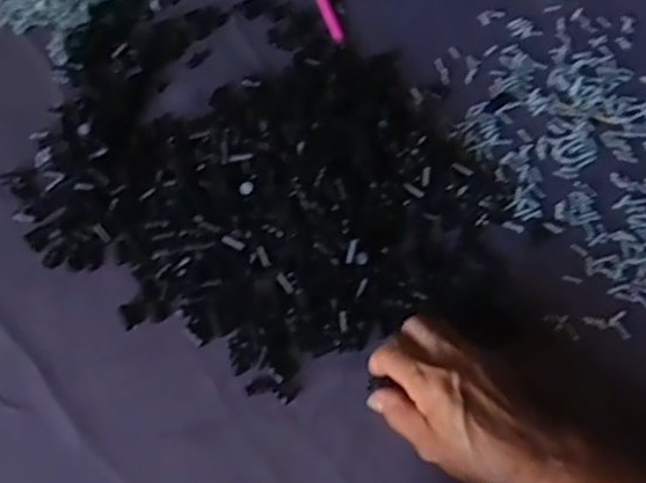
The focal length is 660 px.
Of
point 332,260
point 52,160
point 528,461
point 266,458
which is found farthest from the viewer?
point 52,160

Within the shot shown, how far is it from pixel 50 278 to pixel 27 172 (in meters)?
0.106

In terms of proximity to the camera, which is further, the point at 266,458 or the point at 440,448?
the point at 266,458

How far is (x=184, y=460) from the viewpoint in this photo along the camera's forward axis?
43.0 centimetres

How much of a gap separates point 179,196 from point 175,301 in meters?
0.085

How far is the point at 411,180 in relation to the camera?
519 mm

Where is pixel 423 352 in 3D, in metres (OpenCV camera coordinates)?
(0.062, 0.068, 0.404)

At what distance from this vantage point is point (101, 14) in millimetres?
635

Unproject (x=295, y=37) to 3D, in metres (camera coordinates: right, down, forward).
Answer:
(-0.026, -0.194, 0.623)

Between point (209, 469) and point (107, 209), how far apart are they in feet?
0.709

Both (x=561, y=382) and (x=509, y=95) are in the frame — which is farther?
(x=509, y=95)

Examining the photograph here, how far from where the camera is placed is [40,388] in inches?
17.82

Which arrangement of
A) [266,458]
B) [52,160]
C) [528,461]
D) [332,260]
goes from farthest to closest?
[52,160] → [332,260] → [266,458] → [528,461]

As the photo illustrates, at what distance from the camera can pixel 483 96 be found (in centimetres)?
57.7

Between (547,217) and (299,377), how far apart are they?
23.0 centimetres

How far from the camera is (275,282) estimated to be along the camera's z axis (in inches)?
18.93

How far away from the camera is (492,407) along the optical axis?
377 millimetres

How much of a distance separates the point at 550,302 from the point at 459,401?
0.143m

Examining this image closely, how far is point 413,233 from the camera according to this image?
0.504 m

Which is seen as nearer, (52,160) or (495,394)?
(495,394)

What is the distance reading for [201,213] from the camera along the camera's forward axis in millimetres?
498

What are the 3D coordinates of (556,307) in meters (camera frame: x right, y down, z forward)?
(0.168, 0.048, 0.474)
